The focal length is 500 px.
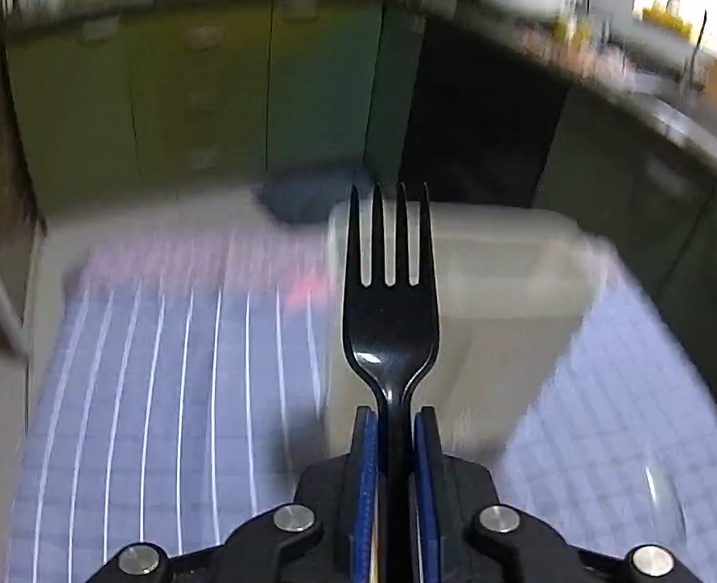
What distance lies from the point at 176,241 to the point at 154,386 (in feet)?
0.59

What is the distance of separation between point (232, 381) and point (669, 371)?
0.40 metres

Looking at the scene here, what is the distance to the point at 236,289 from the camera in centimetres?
44.1

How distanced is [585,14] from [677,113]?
686 mm

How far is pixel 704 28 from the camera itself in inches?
39.94

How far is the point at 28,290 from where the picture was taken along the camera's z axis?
1315 millimetres

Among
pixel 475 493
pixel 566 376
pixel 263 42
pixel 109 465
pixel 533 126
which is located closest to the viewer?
pixel 475 493

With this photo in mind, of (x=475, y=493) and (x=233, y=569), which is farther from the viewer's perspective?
(x=475, y=493)

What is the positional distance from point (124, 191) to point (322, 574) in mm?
1802

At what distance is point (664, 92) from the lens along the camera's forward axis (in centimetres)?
99.4

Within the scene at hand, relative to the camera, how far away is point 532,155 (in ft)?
3.59

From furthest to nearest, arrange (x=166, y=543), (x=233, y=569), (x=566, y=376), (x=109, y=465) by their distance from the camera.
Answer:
1. (x=566, y=376)
2. (x=109, y=465)
3. (x=166, y=543)
4. (x=233, y=569)

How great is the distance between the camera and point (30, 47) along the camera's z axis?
1121 millimetres

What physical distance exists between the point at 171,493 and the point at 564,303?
0.27 m

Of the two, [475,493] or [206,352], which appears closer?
[475,493]

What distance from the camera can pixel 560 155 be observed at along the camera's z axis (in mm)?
1011

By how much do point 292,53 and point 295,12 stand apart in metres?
0.15

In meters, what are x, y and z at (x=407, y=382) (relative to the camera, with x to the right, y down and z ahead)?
(0.012, 0.023, 0.125)

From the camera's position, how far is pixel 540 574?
6.3 centimetres

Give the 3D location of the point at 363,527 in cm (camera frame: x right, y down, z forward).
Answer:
(0.0, 4.0, 7.8)

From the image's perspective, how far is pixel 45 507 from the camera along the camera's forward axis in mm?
265

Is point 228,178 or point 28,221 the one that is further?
point 228,178

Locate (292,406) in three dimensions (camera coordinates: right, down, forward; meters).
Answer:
(-0.049, 0.084, 0.356)
